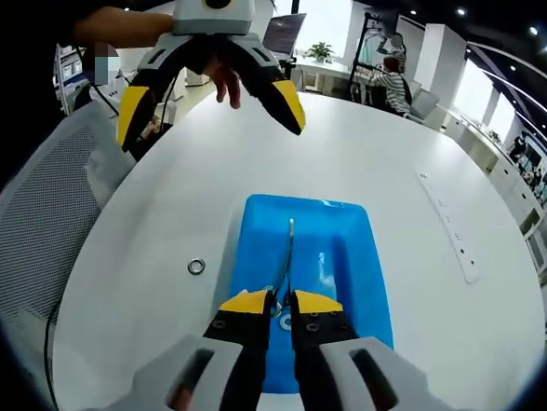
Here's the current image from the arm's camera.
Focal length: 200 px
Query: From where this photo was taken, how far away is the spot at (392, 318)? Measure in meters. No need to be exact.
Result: 0.16 meters
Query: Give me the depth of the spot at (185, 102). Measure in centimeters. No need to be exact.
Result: 257 centimeters
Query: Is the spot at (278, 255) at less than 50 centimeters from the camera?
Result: yes
